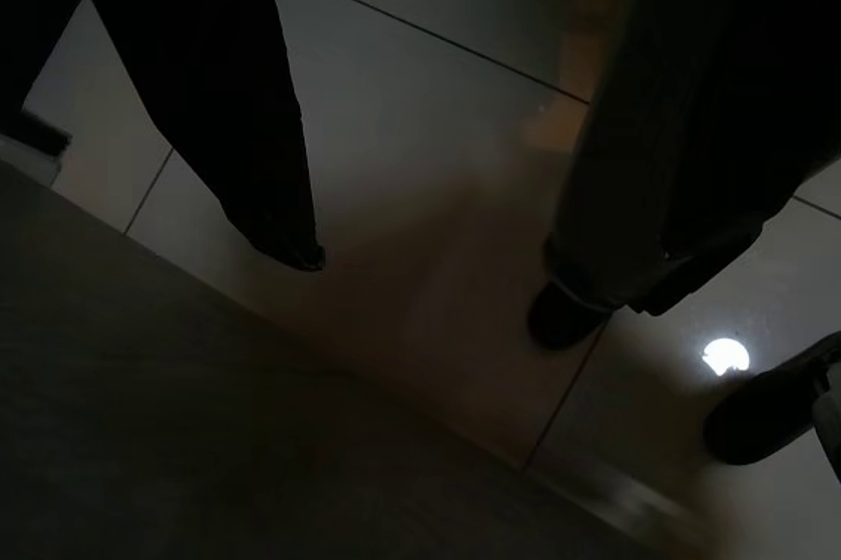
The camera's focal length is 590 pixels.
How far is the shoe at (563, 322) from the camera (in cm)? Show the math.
Physical size: about 6.8 cm
Opposite edges: (531, 307), (588, 335)
Size in the image = sqrt((588 - 531)^2 + (335 - 307)^2) = 64 px
Distance = focal length * physical size / size in the image = 590 * 6.8 / 64 = 62.7 cm
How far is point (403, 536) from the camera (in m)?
0.23
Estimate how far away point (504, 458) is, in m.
0.63
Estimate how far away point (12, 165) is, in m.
0.73
